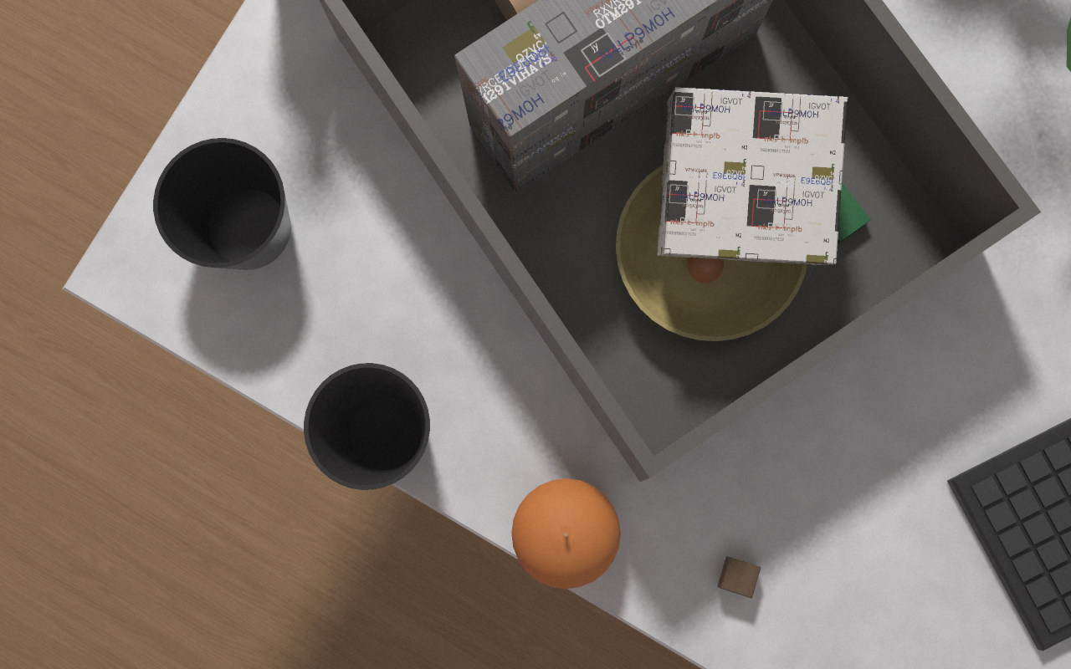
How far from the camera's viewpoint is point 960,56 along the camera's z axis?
962 mm

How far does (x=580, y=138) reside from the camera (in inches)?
36.24

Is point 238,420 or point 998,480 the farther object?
point 238,420

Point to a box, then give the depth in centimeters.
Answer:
(752, 176), 83.2 centimeters

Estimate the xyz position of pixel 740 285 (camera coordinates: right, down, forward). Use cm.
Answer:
(14.7, -3.5, 93.7)

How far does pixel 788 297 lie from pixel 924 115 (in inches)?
5.92

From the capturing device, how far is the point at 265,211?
95.7 cm

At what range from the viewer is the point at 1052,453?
90.5 cm

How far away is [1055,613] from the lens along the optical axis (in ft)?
2.924

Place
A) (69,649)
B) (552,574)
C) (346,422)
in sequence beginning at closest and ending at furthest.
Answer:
(552,574)
(346,422)
(69,649)

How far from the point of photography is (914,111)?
0.880m

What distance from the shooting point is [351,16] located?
2.801 ft

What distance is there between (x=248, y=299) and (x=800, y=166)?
40.6cm

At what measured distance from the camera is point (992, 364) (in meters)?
0.932

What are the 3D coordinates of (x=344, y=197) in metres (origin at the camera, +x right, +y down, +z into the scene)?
(-0.141, -0.101, 0.961)

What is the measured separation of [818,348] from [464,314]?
0.265 metres

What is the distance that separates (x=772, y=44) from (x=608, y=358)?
0.866 feet

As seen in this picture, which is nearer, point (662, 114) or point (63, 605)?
point (662, 114)
